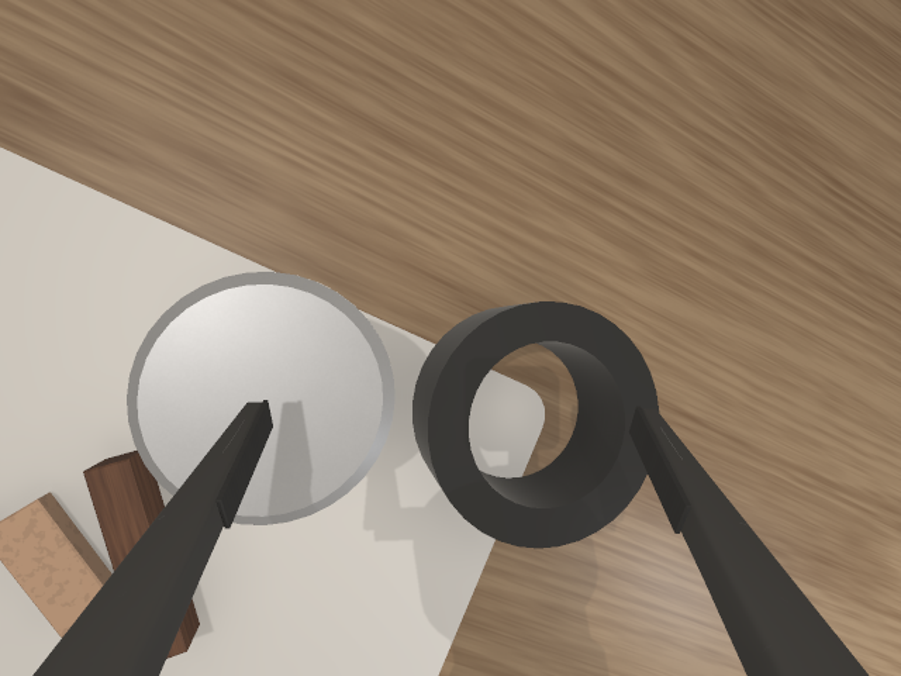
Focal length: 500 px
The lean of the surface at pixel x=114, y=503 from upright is 90 degrees.
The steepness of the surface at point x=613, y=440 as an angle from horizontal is 90 degrees.
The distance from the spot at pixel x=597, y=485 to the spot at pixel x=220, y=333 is 17.7 cm.
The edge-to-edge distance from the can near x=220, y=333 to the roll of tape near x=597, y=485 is 2.3 cm.
